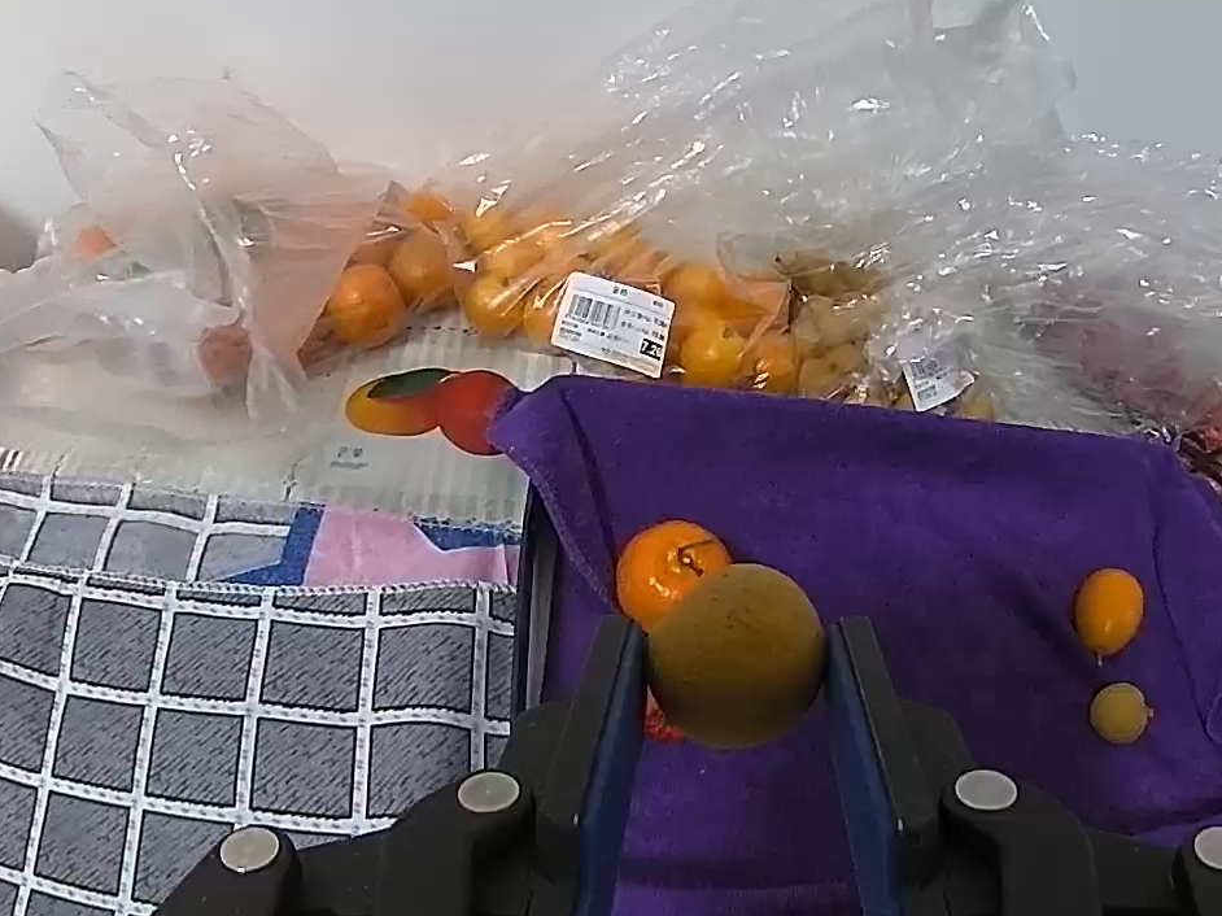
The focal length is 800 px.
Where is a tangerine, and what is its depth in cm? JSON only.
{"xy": [664, 565], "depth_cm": 26.5}
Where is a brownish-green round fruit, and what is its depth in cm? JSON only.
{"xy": [733, 654], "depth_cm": 10.9}
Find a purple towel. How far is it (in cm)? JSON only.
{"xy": [874, 496], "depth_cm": 35.5}
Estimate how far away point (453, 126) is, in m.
0.380
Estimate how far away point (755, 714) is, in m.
0.110
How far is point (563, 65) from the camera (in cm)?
36.9
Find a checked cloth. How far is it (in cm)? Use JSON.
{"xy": [162, 706], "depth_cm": 21.6}
